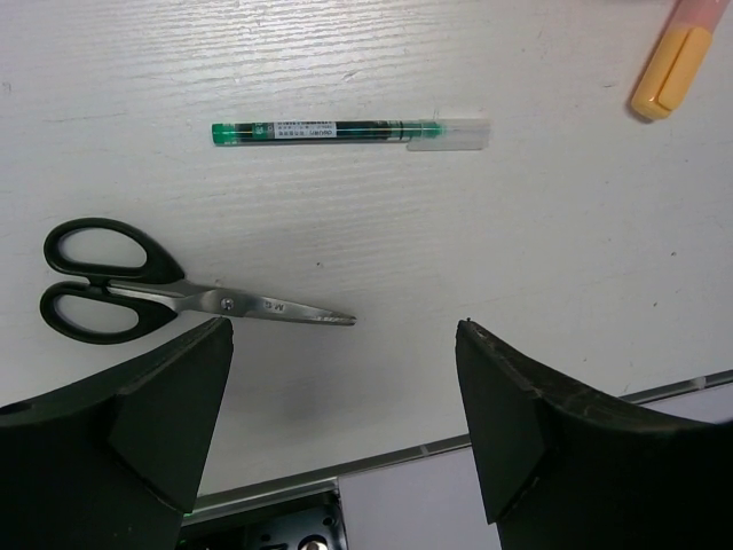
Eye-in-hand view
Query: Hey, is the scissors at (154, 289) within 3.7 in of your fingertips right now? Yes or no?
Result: no
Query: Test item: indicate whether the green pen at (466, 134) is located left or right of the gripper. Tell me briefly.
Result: Right, as far as I can tell.
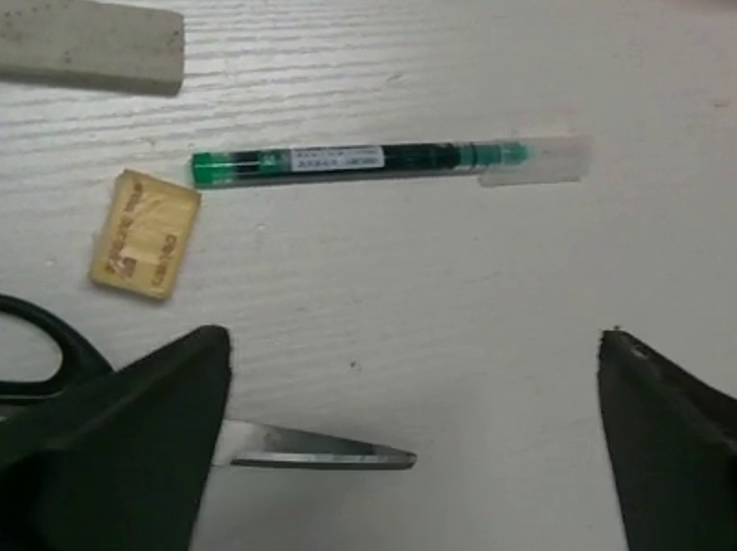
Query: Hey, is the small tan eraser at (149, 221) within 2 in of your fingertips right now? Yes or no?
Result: no
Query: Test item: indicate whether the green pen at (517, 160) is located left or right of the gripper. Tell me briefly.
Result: Right, as far as I can tell.
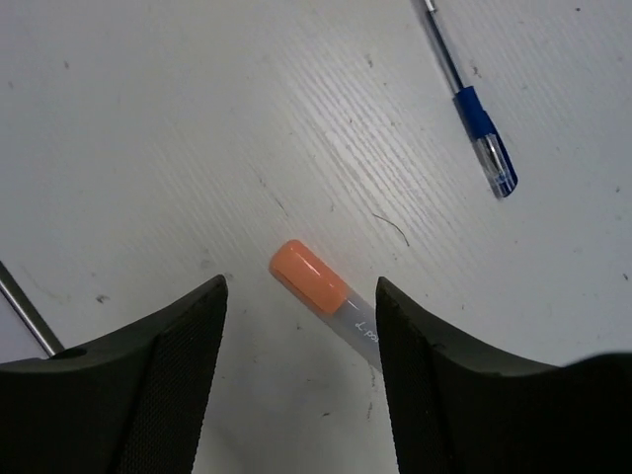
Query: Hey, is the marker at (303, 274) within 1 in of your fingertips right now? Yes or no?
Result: no
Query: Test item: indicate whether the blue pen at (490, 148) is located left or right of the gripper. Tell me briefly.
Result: Right, as far as I can tell.
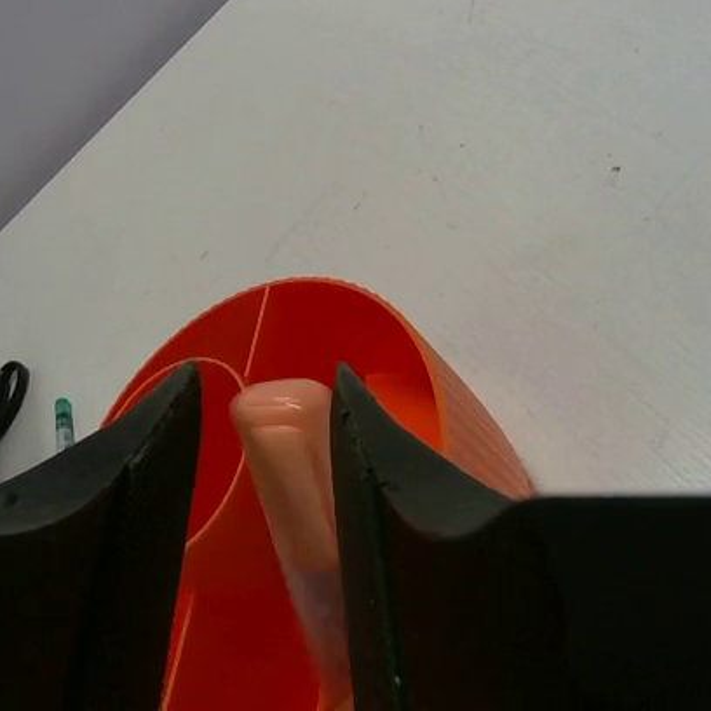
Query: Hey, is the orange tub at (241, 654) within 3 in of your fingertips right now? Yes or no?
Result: no
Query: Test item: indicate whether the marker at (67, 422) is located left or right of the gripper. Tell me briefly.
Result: Left, as far as I can tell.
